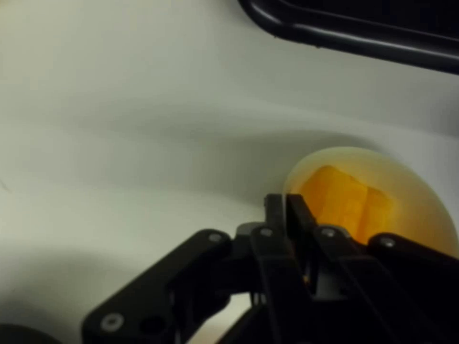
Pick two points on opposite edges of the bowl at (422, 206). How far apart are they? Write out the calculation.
Physical size ≈ 9.1 cm
Edge pixels: (297, 163), (458, 238)
Size in pixels = √((458 - 297)² + (238 - 163)²) = 178 px
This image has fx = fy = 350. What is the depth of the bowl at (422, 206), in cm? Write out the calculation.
Depth = focal length · physical size / size in pixels = 350 · 9.1 / 178 = 17.9 cm
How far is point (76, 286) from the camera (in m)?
0.20
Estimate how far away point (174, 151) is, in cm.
19.4
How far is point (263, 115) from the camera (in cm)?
19.3
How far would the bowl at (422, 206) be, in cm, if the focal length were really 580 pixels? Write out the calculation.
Depth = focal length · physical size / size in pixels = 580 · 9.1 / 178 = 29.7 cm
